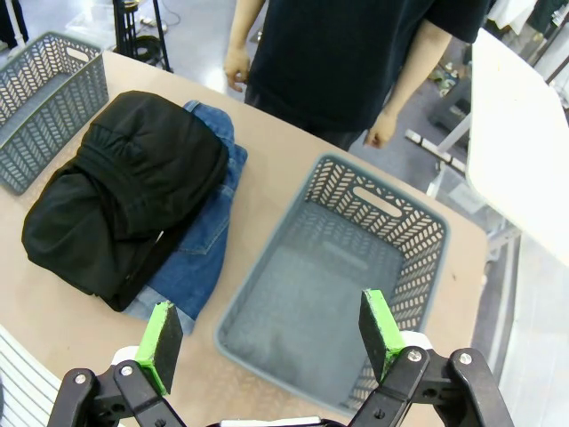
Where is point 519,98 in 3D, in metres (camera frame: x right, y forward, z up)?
(0.918, 0.959, 0.479)

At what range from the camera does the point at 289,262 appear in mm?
493

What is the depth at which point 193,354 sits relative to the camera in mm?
413

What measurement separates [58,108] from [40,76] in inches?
8.90

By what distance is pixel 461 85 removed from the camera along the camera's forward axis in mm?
1772

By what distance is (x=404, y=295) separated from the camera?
45.6cm

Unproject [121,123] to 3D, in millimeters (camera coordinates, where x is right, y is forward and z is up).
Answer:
(-211, 371, 127)

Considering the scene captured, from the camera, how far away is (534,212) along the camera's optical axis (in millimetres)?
687

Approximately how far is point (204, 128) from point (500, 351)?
1.844 m

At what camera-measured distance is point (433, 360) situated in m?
0.093

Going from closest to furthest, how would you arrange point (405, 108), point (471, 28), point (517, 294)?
point (471, 28) < point (517, 294) < point (405, 108)

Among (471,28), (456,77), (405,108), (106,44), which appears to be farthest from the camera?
(456,77)

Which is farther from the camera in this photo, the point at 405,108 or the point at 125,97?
the point at 405,108

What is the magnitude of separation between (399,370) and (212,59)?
86.29 inches

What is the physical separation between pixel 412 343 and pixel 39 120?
58.0cm

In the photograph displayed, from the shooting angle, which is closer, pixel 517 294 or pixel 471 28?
pixel 471 28

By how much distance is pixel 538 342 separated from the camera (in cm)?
118.2

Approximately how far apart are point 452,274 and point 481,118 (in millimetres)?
550

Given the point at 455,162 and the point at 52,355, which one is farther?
the point at 455,162

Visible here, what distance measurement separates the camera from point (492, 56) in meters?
1.061

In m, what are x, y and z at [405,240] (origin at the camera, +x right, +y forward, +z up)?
(0.200, 0.508, -0.032)

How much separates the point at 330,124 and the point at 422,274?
1.370 feet

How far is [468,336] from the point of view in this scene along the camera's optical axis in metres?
0.497
